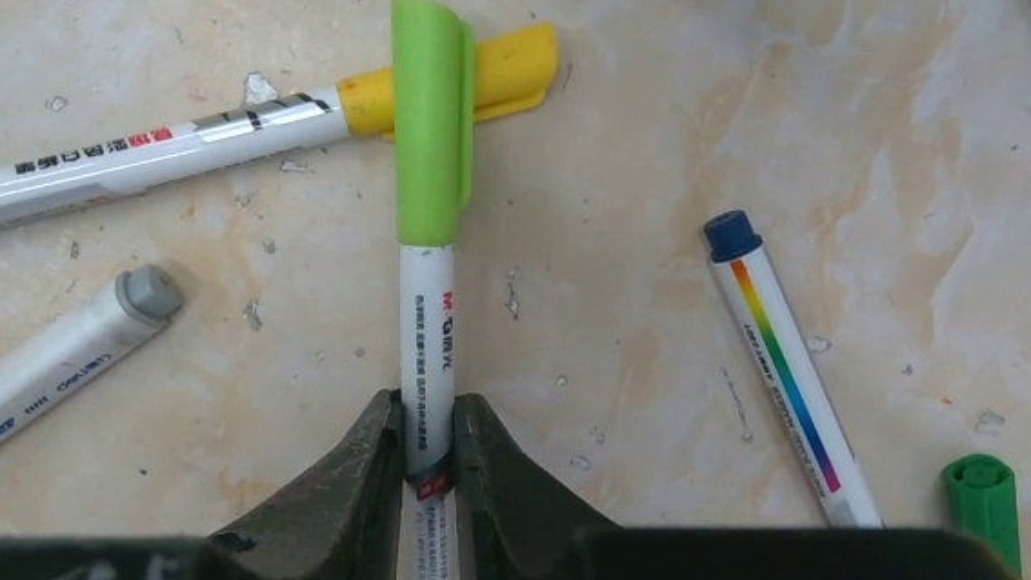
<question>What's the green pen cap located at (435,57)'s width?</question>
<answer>Around 1.4 cm.</answer>
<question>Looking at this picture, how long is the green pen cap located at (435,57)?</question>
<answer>Around 4.0 cm.</answer>
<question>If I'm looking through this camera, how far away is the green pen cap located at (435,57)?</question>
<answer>Around 11.8 cm.</answer>
